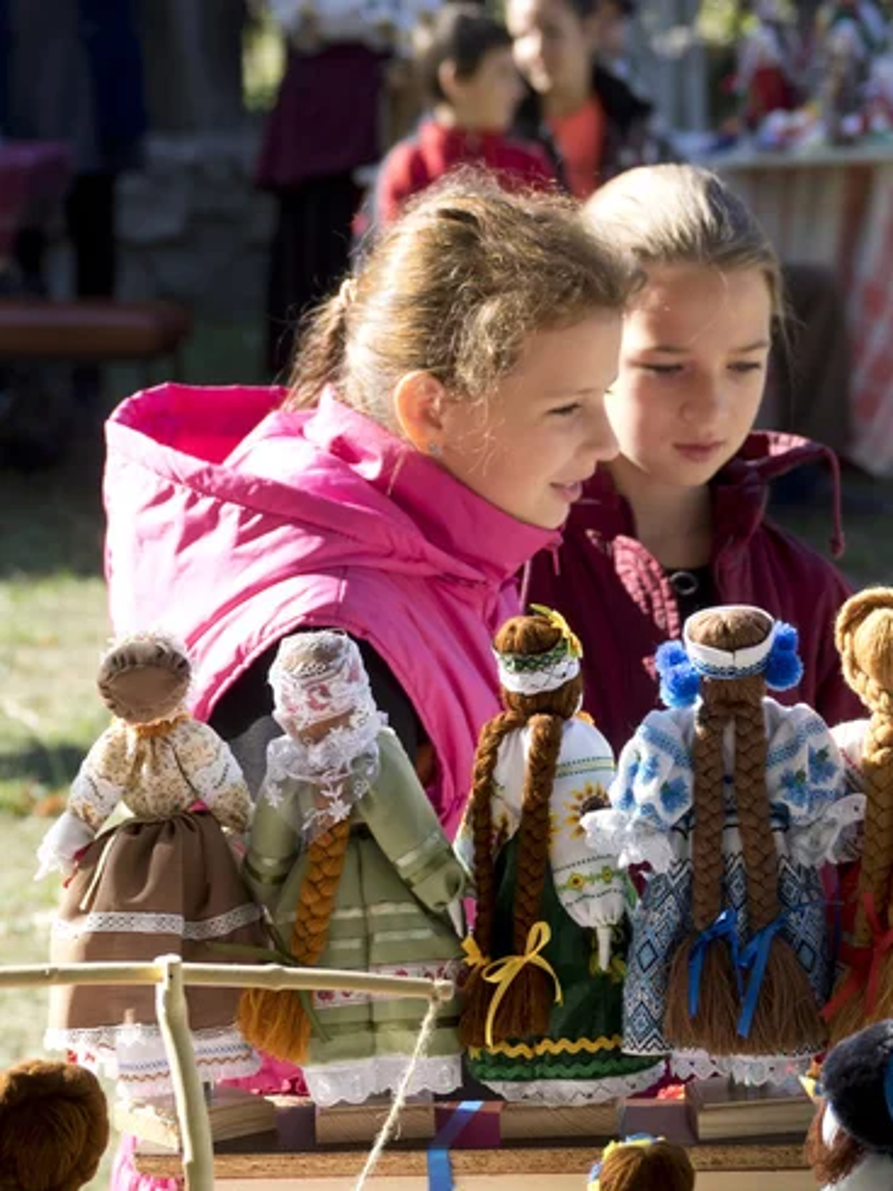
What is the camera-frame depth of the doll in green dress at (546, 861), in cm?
266.7
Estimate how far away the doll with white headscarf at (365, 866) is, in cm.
266.7
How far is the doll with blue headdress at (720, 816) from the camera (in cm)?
263.8
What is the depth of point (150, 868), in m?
2.669
